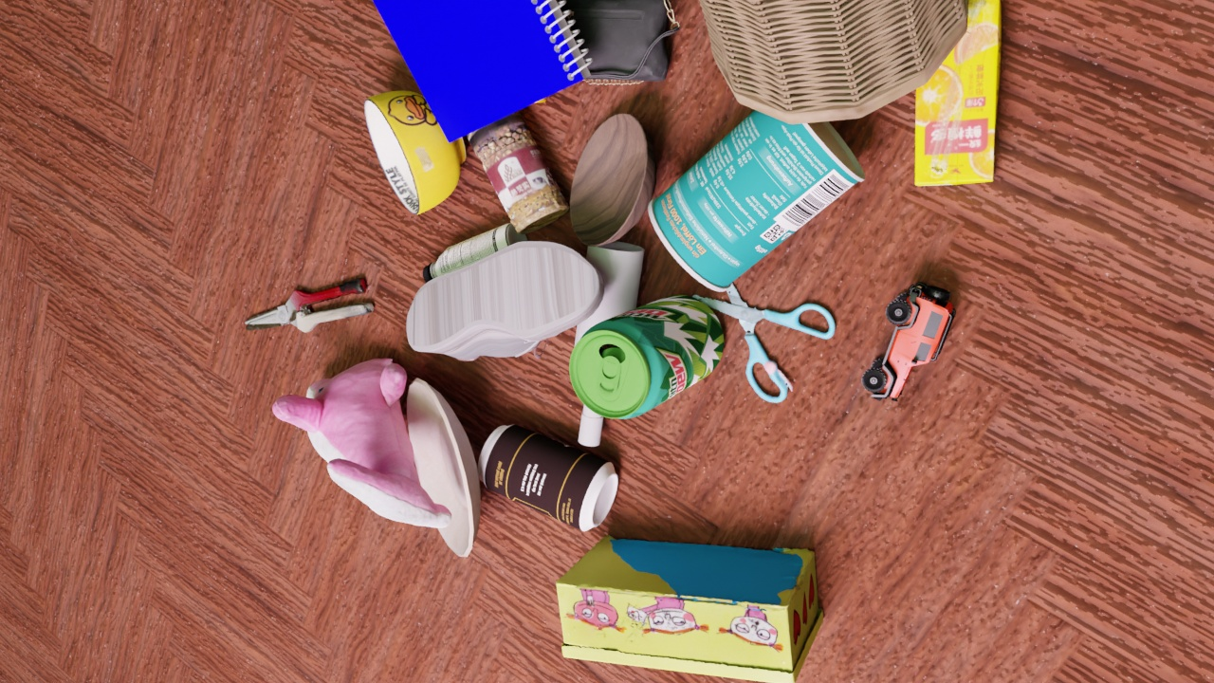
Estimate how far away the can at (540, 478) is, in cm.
86.7
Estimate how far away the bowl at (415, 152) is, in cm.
84.4
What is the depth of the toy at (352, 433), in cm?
89.8
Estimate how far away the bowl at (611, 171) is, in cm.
77.5
